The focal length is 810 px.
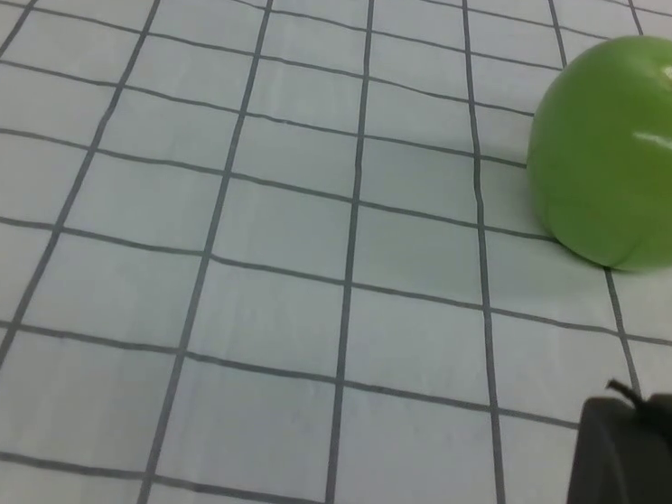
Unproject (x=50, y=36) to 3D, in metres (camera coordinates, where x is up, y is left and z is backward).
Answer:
(0.086, 0.114, -0.325)

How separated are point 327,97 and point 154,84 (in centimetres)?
7.0

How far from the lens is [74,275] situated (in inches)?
9.86

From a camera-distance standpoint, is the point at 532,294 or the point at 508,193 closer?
the point at 532,294

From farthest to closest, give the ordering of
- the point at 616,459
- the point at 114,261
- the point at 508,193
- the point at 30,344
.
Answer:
1. the point at 508,193
2. the point at 114,261
3. the point at 30,344
4. the point at 616,459

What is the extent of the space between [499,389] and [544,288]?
0.05m

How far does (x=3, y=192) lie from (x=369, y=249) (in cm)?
12.4

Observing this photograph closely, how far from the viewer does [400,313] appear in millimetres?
268

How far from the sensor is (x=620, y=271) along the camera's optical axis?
0.30 meters

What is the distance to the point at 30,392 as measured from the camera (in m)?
0.22

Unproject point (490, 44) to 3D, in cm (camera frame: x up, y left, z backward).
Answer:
(10.0, -7.4, -39.6)

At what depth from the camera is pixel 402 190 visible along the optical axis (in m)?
0.31

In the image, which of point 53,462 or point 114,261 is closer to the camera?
point 53,462

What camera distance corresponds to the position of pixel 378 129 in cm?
33.1

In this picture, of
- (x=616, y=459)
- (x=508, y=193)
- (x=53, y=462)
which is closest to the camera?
(x=616, y=459)

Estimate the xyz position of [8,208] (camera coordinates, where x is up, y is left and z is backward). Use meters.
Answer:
(0.014, 0.106, -0.263)

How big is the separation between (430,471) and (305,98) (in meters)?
0.17

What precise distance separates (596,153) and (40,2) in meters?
0.23

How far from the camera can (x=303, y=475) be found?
0.729ft

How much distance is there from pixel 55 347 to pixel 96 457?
37mm

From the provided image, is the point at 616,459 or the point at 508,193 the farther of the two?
the point at 508,193

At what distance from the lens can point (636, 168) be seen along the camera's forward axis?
0.858 feet

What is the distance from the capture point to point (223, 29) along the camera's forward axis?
356 millimetres
